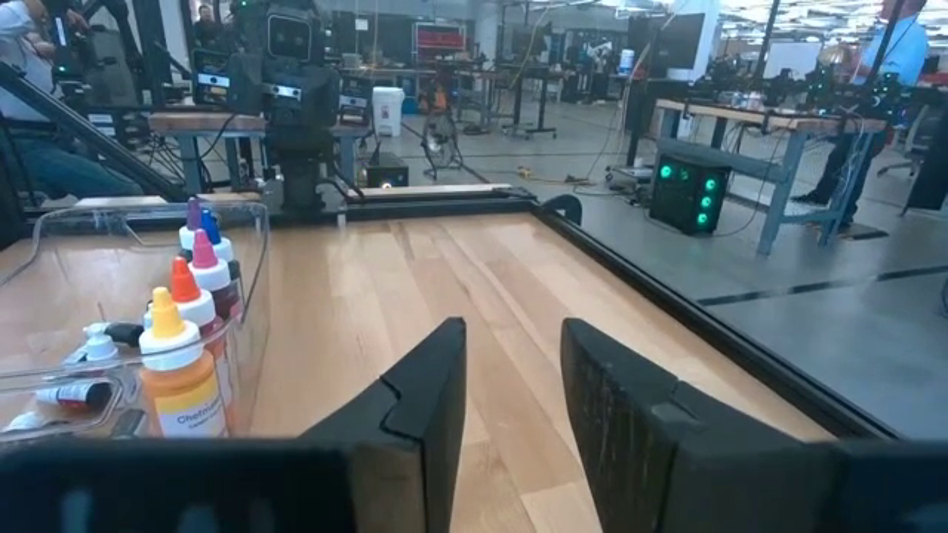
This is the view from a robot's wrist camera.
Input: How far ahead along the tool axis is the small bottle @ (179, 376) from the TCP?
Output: 0.110 m
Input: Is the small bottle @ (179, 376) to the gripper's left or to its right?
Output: left
